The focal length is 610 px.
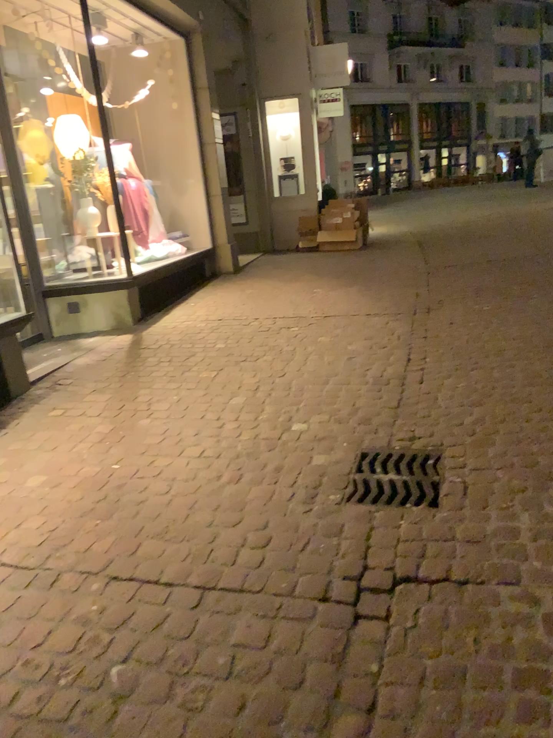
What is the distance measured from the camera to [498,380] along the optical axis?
3.38 meters

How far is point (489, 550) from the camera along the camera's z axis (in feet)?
6.57

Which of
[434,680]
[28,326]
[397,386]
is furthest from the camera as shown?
[28,326]

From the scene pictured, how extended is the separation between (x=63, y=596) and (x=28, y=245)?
2563 mm

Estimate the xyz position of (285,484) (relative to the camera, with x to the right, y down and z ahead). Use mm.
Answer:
(43, 529, 2615)

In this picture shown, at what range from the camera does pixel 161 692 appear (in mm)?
1641

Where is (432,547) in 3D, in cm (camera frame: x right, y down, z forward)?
(54, 64, 208)

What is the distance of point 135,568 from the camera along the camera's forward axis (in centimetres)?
216

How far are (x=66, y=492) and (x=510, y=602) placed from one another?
1.86 m

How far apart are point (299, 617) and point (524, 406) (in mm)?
1725

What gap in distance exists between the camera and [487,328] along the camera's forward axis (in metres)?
4.29

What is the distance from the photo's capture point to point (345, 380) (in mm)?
3680

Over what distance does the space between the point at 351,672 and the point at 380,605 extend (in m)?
0.26

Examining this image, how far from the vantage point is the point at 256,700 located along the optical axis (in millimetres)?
1578

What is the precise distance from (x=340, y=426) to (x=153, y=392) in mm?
1297

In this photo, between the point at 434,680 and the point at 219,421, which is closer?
the point at 434,680

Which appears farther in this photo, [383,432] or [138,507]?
[383,432]

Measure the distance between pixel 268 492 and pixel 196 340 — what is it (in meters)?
2.39

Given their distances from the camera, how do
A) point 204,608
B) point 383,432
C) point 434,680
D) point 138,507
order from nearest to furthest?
point 434,680
point 204,608
point 138,507
point 383,432

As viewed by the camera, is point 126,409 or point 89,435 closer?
point 89,435

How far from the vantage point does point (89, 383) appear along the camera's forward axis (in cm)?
403

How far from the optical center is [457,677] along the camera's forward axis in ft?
5.18

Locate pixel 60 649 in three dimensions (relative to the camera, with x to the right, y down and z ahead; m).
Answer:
(-0.64, 0.86, 1.83)
